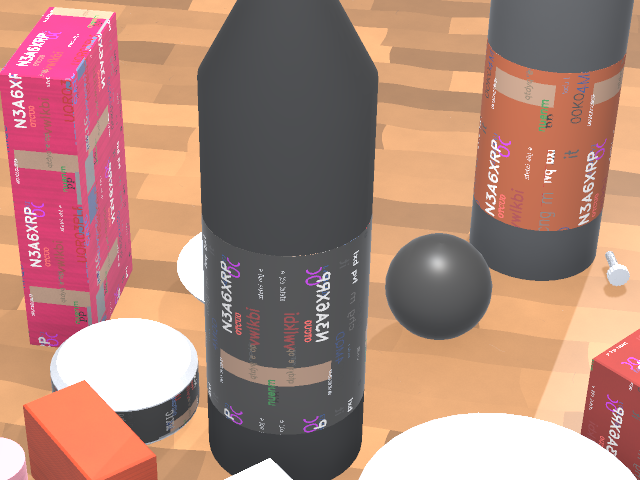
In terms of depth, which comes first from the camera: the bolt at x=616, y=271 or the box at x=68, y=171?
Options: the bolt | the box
the box
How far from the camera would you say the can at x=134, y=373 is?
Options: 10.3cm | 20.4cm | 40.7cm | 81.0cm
81.0cm
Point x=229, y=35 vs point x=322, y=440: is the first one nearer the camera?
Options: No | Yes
Yes
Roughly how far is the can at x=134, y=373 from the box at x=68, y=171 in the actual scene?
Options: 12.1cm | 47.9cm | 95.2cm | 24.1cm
12.1cm
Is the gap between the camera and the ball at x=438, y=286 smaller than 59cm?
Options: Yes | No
No
